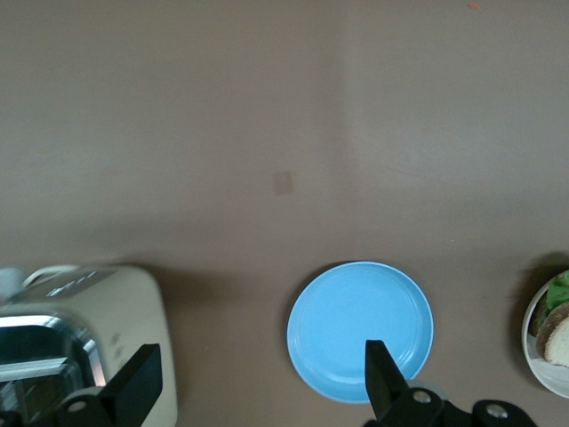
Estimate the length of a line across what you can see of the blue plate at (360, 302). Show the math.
Actual size ≈ 20.0 cm
Edge pixels: (293, 365), (424, 295)
Size in pixels = √((424 − 293)² + (365 − 295)²) = 149 px
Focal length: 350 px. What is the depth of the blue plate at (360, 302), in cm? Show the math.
Depth = focal length × actual size ÷ size in pixels = 350 × 20.0 ÷ 149 = 47.0 cm
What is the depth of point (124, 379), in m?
0.119
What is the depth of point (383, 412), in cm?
11.4
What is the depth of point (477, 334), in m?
0.497
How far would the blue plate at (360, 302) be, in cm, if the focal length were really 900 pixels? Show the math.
Depth = focal length × actual size ÷ size in pixels = 900 × 20.0 ÷ 149 = 120.8 cm
